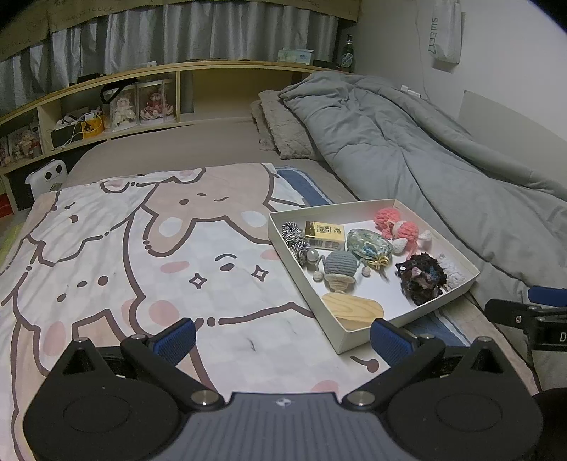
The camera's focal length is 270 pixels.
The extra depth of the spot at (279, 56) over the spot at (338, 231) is 58.9 cm.
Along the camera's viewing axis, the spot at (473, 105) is 69.8 cm out.
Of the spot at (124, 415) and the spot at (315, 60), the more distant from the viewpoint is the spot at (315, 60).
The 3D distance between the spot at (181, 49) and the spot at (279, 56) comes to 52.1 cm.
